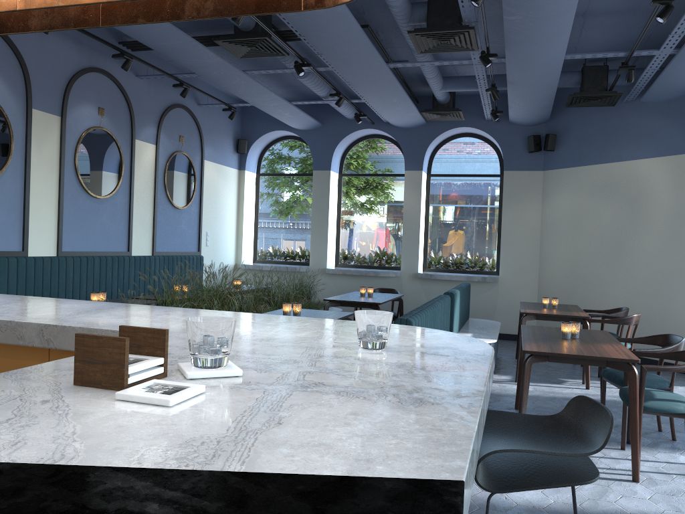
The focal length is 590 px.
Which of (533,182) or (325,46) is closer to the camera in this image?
(325,46)

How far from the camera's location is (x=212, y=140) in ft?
31.9

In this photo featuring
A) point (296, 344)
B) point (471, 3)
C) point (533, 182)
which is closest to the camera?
point (296, 344)

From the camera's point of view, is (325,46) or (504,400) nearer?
(504,400)

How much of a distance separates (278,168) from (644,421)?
770cm

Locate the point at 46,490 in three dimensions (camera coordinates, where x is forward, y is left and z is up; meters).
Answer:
(0.85, 0.42, -0.33)

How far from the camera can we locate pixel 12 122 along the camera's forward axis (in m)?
5.90

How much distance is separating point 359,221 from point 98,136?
4830mm

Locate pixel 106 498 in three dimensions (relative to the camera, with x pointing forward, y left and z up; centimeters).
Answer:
(83, 33, -34)

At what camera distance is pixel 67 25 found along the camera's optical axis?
2346 millimetres

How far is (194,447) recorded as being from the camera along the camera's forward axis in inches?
32.3

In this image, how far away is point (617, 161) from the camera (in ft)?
26.6

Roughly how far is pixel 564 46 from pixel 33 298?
17.4ft

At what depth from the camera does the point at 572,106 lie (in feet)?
26.0

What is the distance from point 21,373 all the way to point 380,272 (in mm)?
8565

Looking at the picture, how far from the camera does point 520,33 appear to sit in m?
5.44

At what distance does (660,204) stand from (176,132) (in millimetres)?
6679

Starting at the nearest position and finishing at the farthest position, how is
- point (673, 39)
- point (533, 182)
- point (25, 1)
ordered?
point (25, 1) → point (673, 39) → point (533, 182)

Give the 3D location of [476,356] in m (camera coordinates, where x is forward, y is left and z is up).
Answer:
(1.62, -0.37, -0.27)

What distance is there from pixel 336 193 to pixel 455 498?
9.84 m

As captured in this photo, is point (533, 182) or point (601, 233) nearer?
point (601, 233)

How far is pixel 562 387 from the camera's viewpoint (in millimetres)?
6193

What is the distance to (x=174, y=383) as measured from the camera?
112cm
